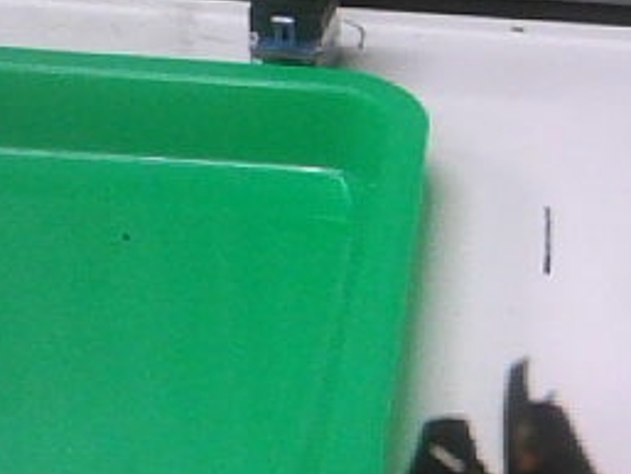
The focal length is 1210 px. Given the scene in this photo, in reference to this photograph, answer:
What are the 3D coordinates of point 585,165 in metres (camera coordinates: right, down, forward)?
(0.098, -0.026, 0.431)

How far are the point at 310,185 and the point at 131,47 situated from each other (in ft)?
0.43

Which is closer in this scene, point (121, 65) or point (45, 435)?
point (45, 435)

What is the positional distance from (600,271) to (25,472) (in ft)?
0.59

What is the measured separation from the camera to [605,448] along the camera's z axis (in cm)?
32.0

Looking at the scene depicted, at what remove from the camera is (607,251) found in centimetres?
38.9

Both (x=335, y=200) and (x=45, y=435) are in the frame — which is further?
(x=335, y=200)

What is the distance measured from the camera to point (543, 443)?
0.340ft

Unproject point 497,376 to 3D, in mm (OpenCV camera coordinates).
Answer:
(52, 40, 344)

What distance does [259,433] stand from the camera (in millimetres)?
327

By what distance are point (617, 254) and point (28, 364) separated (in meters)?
0.18

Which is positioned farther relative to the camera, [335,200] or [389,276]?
[335,200]

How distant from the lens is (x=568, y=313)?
365 mm

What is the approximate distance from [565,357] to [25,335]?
15.5 centimetres

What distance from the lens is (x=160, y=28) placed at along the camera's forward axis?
0.53 metres

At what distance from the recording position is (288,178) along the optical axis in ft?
1.40

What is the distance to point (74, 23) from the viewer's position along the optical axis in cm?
53.1

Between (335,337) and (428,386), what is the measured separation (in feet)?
0.10

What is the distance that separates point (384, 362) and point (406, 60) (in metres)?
0.22

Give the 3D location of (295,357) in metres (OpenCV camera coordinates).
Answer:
(-0.005, 0.034, 0.350)

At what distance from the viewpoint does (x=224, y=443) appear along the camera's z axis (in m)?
0.32
